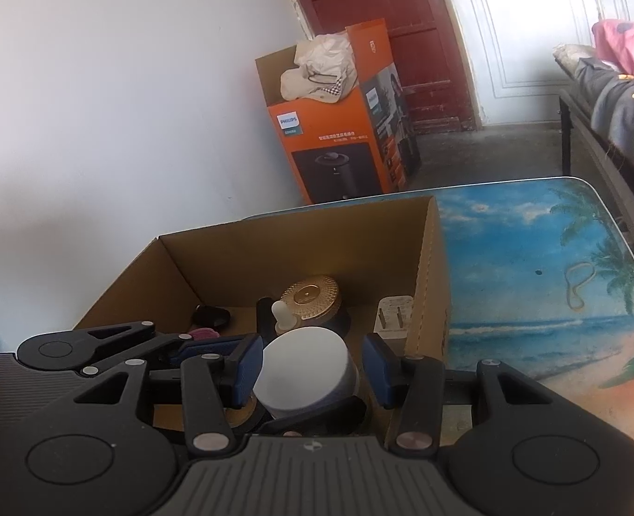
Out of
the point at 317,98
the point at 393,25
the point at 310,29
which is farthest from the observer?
the point at 310,29

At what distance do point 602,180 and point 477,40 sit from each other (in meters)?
0.941

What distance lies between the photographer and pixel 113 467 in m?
0.043

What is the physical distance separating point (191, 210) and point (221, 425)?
3.705 ft

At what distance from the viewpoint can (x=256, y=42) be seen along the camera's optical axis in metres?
1.350

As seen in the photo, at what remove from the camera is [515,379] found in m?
0.076

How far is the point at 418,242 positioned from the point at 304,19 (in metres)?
1.925

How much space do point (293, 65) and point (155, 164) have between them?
2.442 feet

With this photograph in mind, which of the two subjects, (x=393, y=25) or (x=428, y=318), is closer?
(x=428, y=318)

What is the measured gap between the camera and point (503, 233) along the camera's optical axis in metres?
0.344

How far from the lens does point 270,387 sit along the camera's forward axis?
153 mm

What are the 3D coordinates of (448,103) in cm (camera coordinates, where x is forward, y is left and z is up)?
(168.3, -72.4, 84.6)

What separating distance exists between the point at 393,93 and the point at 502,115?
75.2cm

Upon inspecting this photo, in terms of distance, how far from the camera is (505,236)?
1.116ft

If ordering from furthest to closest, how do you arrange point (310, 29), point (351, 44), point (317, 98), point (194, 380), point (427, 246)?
point (310, 29) → point (317, 98) → point (351, 44) → point (427, 246) → point (194, 380)

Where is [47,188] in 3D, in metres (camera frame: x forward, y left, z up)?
(0.668, 0.676, 0.174)

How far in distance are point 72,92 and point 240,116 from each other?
0.702 meters

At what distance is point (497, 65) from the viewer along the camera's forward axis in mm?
1423

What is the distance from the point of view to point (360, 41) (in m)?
1.052

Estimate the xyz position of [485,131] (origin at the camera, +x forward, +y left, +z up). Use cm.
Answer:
(165.8, -91.9, 68.7)

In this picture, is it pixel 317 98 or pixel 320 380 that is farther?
pixel 317 98

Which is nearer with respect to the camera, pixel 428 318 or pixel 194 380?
pixel 194 380

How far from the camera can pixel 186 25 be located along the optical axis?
1010 millimetres
